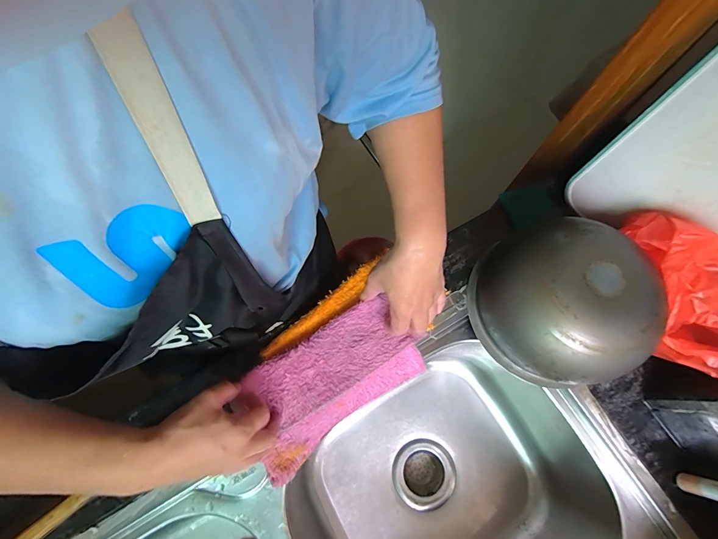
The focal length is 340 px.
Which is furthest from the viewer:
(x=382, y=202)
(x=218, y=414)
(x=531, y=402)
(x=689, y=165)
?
(x=382, y=202)

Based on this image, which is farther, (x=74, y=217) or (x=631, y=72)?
(x=631, y=72)

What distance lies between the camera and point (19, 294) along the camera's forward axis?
0.597ft

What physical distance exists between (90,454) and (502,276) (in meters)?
0.47

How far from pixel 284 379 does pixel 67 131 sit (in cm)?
35.2

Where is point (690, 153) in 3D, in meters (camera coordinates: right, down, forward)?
(0.422, -0.148, 0.437)

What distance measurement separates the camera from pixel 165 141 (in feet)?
0.59

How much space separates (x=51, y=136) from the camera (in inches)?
6.06

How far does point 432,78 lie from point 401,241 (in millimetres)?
158

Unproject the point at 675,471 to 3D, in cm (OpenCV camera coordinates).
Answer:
(41.8, 26.7, 45.4)

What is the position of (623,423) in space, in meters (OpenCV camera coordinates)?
(0.361, 0.210, 0.468)

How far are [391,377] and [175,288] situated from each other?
321 mm

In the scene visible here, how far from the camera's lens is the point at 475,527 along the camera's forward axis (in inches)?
22.62

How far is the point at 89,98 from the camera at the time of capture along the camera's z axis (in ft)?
0.50

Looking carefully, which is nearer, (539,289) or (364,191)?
(539,289)

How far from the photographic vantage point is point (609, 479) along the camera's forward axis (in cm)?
45.7

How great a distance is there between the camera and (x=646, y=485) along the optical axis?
447 millimetres

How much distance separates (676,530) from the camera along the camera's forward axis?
0.43 metres

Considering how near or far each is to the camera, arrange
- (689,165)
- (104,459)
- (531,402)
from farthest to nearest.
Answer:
(531,402) → (689,165) → (104,459)

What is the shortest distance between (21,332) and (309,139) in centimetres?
21.9

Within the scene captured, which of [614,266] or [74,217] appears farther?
[614,266]

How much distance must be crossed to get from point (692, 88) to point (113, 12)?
0.59 m

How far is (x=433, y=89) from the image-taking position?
33.4 cm
